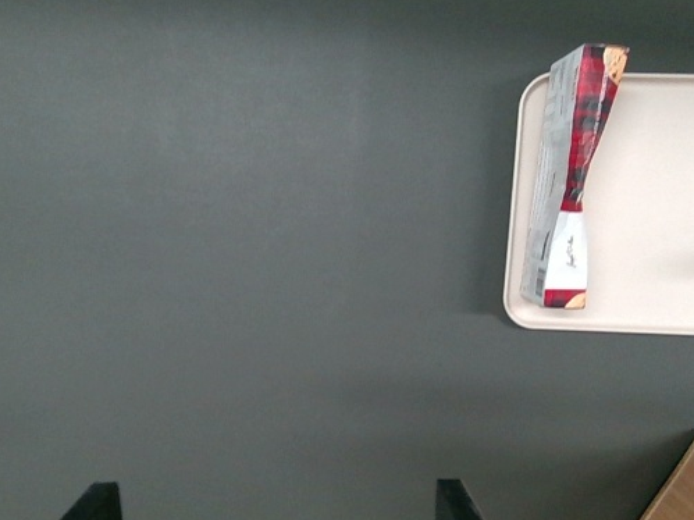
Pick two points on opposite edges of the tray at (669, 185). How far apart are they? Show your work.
Physical size ≈ 27.0 cm
Edges: (629, 331), (632, 74)
Apparent size = √((632 - 629)² + (331 - 74)²) = 257 px
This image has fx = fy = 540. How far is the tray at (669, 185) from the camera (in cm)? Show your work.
Depth = focal length · physical size / apparent size = 540 · 27.0 / 257 = 56.7 cm
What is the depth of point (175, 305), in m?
0.620
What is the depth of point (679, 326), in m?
0.585
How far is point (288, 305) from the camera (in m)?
0.611
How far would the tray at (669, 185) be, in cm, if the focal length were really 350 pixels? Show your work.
Depth = focal length · physical size / apparent size = 350 · 27.0 / 257 = 36.8 cm
